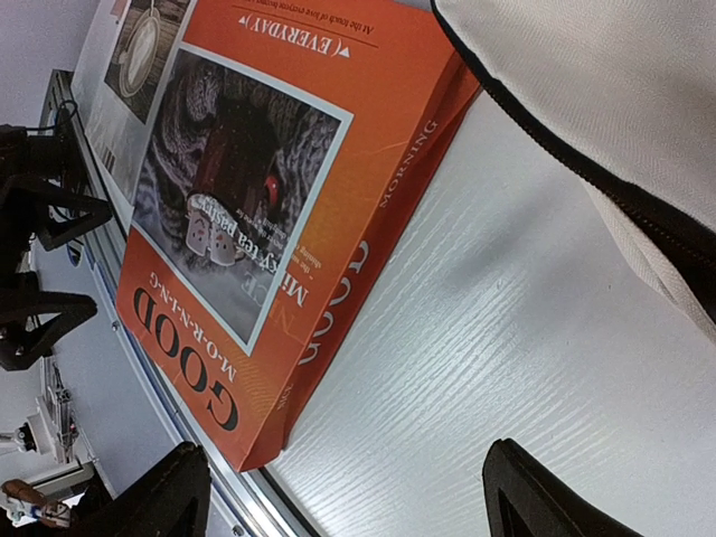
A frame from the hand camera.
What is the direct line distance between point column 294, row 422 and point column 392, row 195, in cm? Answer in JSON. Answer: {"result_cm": 16.3}
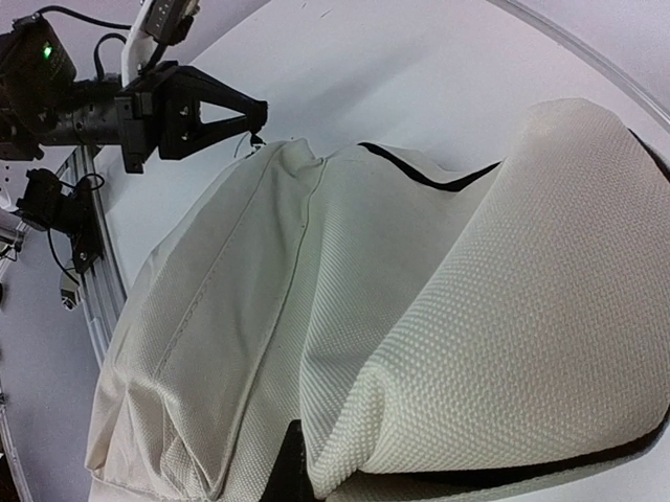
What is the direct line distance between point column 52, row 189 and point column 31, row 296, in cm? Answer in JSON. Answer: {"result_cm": 28.2}
